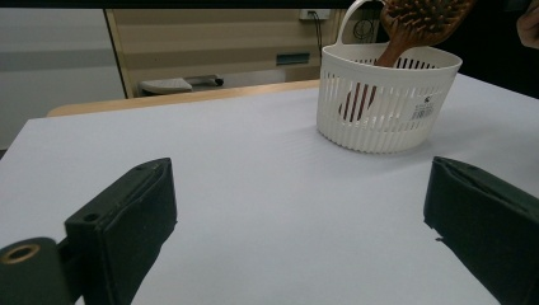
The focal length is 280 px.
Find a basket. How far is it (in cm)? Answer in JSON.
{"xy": [388, 102], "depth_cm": 27.8}
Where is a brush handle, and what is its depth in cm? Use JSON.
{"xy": [361, 95], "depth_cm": 28.4}
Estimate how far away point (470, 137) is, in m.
0.363
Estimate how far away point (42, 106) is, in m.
1.174
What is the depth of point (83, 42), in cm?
113.1
